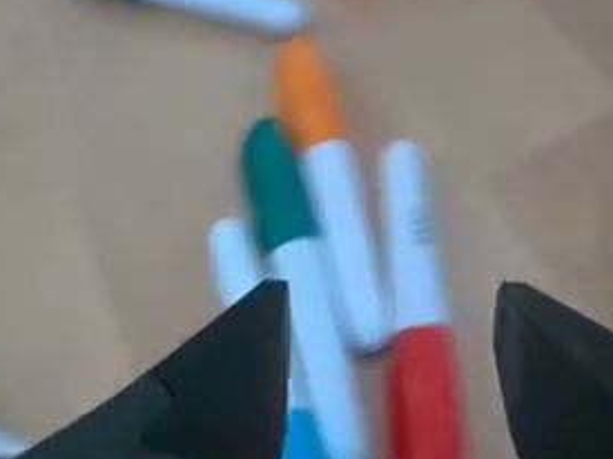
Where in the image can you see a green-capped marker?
(295, 277)

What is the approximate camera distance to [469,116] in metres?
0.19

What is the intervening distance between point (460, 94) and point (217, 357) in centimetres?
13.3

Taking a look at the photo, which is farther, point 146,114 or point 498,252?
point 146,114

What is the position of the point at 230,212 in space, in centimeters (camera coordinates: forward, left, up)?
(18.2, 1.9, 0.4)

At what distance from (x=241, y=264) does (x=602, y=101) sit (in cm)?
10.3

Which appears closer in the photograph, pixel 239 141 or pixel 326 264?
pixel 326 264

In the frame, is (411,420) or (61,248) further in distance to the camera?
(61,248)

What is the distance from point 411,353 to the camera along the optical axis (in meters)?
0.15

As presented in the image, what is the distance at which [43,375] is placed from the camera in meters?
0.17

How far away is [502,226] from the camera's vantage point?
0.17 metres

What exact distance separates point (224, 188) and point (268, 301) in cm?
9.1

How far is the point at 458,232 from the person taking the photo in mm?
171

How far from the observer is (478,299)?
0.16m

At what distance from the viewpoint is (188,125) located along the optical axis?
0.20 meters

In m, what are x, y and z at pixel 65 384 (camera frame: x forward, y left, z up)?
(0.164, 0.054, -0.035)

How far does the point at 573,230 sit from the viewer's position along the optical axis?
16.8 centimetres

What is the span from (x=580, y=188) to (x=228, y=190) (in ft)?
0.29
